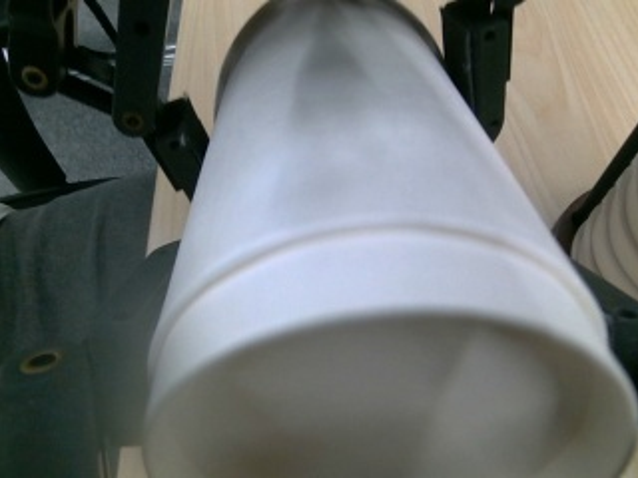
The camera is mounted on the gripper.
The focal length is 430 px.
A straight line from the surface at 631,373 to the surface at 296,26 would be 8.9 cm long.
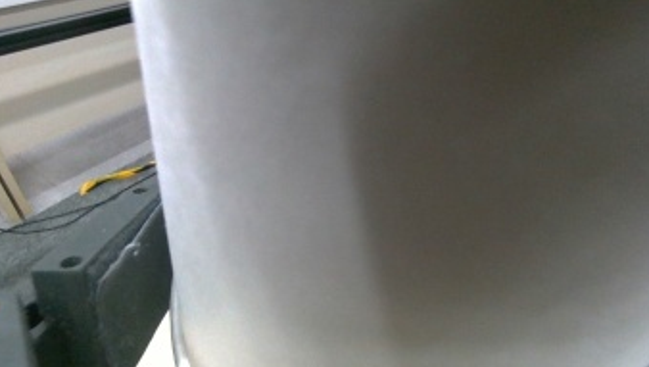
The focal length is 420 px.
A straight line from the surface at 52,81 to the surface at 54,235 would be 49.8 cm long.
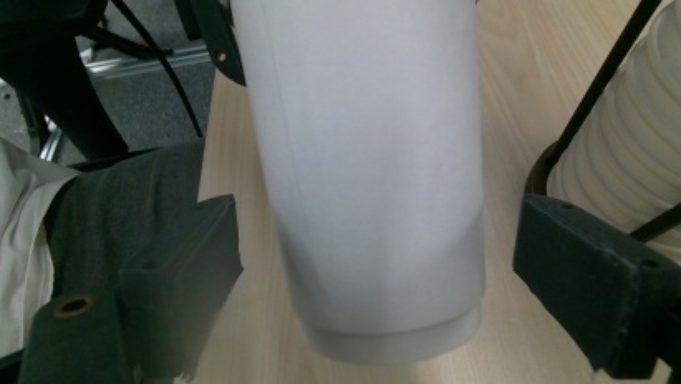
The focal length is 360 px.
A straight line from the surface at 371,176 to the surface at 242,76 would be 5.5 cm long.
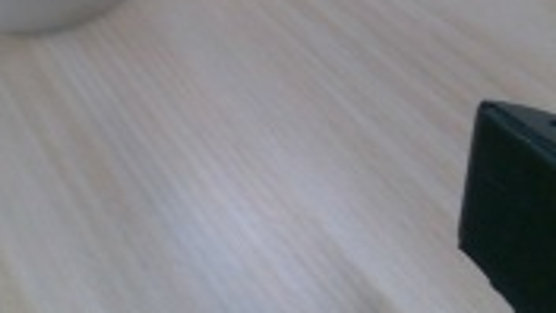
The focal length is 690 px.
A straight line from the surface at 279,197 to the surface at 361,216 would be 1.7 cm long.
